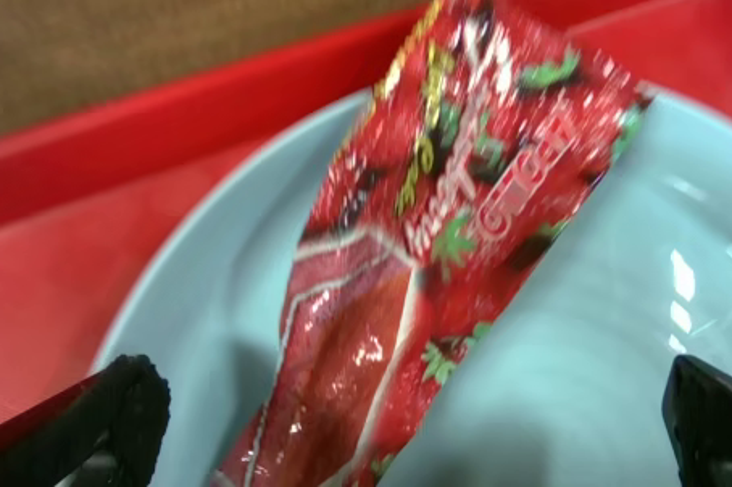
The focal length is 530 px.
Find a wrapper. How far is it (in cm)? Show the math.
Location: (492, 131)
Opposite edges: (316, 202), (494, 319)
Apparent size = √((494 - 316)² + (319 - 202)²) = 213 px
Physical size ≈ 4.5 cm
Depth = focal length × physical size / apparent size = 530 × 4.5 / 213 = 11.2 cm
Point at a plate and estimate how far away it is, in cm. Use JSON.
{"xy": [715, 262], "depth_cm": 13.3}
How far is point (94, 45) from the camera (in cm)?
14.1
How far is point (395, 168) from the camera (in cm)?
11.1
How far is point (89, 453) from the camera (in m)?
0.076
